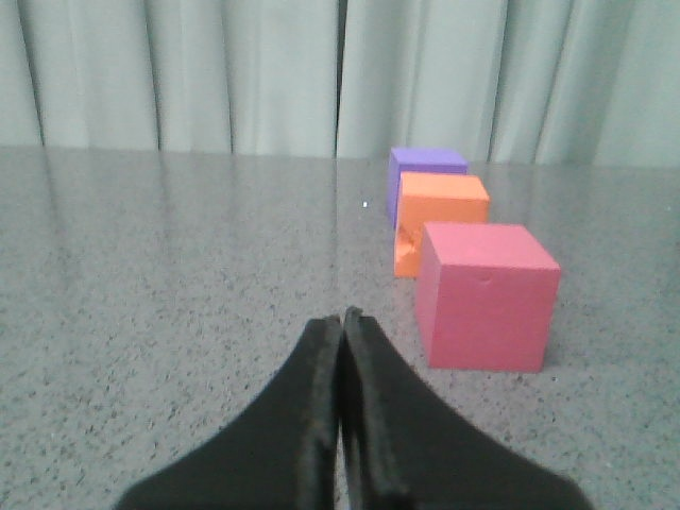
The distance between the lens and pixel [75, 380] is 26 centimeters.
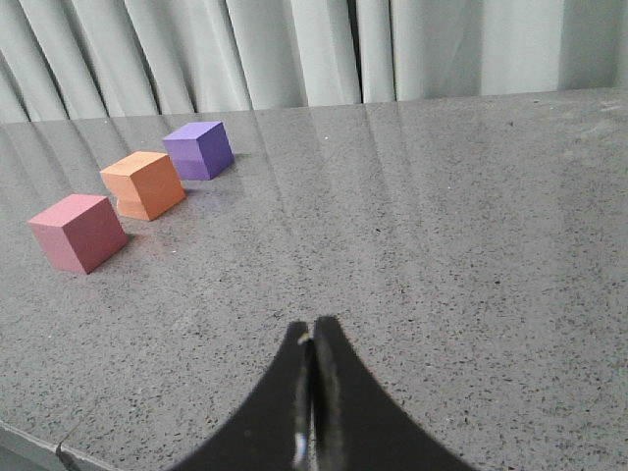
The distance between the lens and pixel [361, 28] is 72 centimeters.
